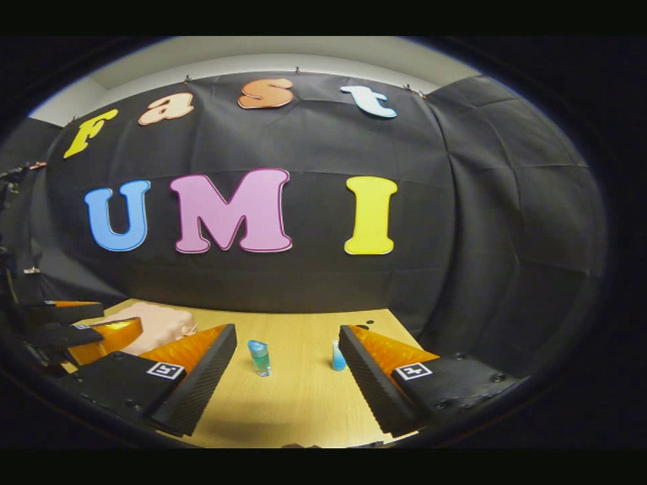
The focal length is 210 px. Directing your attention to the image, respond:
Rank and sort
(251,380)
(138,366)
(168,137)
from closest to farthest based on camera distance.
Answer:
(138,366), (251,380), (168,137)

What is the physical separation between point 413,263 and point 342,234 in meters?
0.296

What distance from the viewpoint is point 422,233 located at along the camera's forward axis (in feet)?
2.123

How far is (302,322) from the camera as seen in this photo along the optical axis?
61.6 cm

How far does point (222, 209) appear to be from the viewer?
509 mm

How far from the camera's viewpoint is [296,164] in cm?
53.0

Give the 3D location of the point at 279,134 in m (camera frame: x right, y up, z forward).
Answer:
(-0.108, 0.363, 0.502)

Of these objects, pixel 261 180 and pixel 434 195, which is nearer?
pixel 261 180

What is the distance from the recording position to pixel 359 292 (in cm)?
66.0

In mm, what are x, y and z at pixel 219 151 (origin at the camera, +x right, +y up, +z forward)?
(-281, 312, 475)

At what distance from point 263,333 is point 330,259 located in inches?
12.76

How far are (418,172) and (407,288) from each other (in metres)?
0.469

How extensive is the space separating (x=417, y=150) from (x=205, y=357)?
0.801m

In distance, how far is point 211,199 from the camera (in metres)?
0.497

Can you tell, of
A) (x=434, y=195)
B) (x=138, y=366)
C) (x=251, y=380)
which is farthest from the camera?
(x=434, y=195)

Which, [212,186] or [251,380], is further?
[212,186]

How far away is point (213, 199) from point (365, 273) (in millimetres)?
526

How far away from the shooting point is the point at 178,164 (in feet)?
1.486

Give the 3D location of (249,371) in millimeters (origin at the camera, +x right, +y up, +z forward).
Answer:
(-154, -336, 354)

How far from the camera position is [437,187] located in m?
0.625

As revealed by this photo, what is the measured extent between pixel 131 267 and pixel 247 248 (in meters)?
0.497

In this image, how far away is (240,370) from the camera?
0.350 m

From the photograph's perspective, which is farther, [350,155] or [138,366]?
[350,155]
